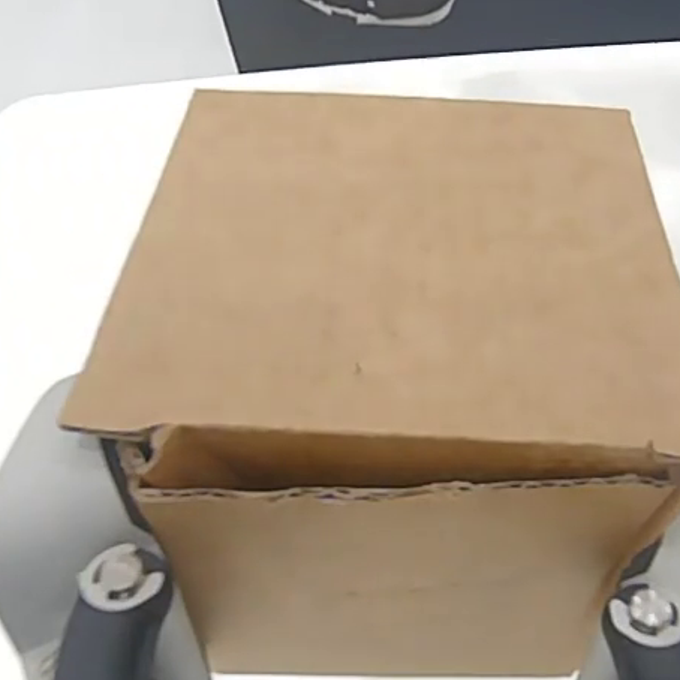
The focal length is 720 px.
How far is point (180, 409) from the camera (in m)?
0.089
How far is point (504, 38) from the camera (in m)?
1.119
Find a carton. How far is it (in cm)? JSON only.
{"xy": [388, 306], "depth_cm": 10.0}
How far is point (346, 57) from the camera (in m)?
1.145
